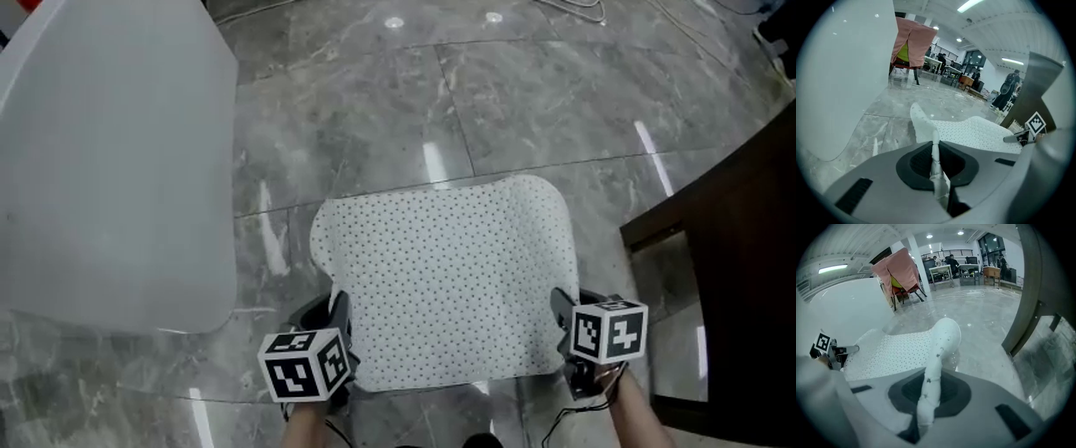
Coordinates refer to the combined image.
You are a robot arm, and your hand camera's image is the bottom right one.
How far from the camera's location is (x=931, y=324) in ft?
1.335

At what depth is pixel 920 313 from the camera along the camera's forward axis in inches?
24.01

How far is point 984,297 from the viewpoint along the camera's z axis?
0.607 m

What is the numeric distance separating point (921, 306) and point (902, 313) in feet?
0.898

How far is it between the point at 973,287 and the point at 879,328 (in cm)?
228.6

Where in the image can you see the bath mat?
[898, 354]

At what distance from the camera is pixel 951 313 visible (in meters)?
0.455

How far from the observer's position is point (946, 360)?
0.209m

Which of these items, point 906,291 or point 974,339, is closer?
point 974,339

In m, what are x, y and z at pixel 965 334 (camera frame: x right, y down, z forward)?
(0.145, -0.007, 0.275)

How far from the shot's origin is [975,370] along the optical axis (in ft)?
0.525

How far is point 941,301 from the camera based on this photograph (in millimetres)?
770

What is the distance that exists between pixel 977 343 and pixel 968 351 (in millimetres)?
54

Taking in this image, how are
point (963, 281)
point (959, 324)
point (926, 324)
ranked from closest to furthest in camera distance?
point (959, 324) < point (926, 324) < point (963, 281)

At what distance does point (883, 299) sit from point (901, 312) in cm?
29.2

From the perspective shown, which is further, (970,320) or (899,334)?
(899,334)

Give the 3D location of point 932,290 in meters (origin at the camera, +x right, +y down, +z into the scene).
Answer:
(0.015, -1.859, 2.404)

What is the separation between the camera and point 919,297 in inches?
38.75
